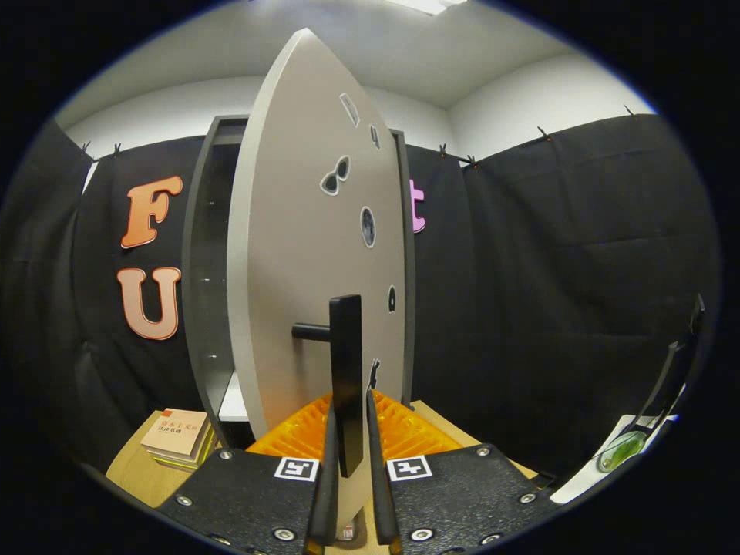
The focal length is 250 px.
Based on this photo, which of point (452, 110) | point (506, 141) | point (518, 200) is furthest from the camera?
point (452, 110)

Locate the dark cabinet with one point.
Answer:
(207, 270)

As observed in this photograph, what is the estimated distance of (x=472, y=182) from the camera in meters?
0.978

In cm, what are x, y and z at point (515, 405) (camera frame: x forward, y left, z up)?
(75.9, -59.2, -56.9)

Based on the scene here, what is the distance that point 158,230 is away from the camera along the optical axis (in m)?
0.631

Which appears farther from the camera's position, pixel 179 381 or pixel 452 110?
pixel 452 110

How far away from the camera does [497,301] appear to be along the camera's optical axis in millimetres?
895

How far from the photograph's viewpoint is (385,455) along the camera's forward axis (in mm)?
69

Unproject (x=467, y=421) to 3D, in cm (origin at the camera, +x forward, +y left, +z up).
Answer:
(91.3, -46.0, -74.1)

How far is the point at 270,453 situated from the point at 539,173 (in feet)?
3.569

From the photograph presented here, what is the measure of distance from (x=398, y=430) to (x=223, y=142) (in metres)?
0.493

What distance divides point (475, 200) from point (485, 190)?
0.067m

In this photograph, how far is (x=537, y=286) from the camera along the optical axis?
2.517ft

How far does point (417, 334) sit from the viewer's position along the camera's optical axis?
903mm

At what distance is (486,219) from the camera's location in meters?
0.941

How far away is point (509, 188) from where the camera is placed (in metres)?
0.843

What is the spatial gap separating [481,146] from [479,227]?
0.775 meters

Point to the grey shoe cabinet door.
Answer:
[292, 254]

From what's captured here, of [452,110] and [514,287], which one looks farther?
[452,110]
